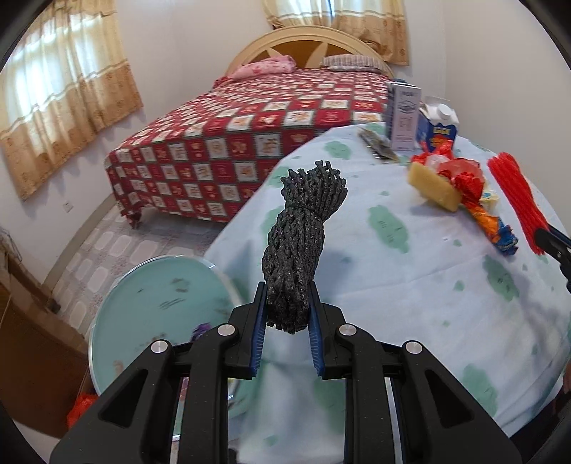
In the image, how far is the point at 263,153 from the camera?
26.38 inches

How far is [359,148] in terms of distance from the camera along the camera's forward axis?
360 millimetres

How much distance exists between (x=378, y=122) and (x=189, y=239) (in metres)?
1.09

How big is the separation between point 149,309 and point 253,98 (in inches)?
38.03

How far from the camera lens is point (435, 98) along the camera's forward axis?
0.951 feet

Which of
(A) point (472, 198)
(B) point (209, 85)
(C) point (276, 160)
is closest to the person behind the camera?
(A) point (472, 198)

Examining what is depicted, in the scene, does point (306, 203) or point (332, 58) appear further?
point (332, 58)

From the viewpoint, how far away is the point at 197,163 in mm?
777

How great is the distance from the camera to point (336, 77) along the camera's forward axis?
4.058 feet

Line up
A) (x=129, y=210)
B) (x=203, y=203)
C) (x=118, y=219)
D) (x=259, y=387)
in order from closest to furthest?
1. (x=259, y=387)
2. (x=203, y=203)
3. (x=129, y=210)
4. (x=118, y=219)

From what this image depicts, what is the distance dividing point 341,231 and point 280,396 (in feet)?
0.59

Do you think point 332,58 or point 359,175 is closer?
point 359,175

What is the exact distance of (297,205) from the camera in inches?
5.90

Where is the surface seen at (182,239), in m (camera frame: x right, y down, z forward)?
(-0.594, 0.040, 1.174)

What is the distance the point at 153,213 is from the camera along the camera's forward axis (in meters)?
1.41

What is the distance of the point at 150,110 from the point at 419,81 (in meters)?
3.02

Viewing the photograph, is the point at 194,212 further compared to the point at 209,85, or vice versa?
the point at 209,85

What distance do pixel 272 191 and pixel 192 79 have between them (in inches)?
122.34

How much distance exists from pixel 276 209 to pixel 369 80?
1386 millimetres

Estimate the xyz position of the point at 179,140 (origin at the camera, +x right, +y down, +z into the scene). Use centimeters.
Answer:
(-39.9, -34.8, 71.3)

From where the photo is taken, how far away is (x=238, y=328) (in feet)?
0.26

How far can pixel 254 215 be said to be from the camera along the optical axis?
27.8cm

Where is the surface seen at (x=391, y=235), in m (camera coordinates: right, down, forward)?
(0.117, 0.003, 0.224)
